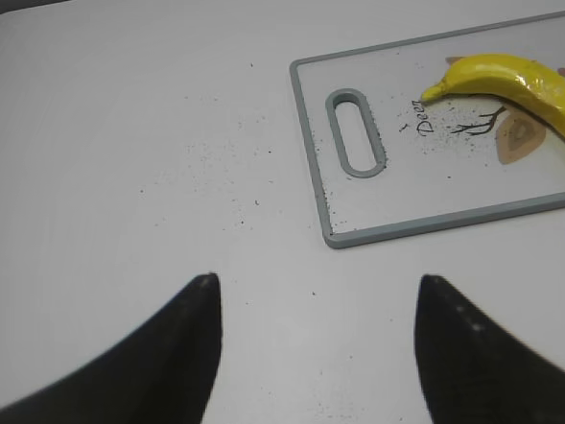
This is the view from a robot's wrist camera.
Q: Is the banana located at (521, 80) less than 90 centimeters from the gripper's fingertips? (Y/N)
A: Y.
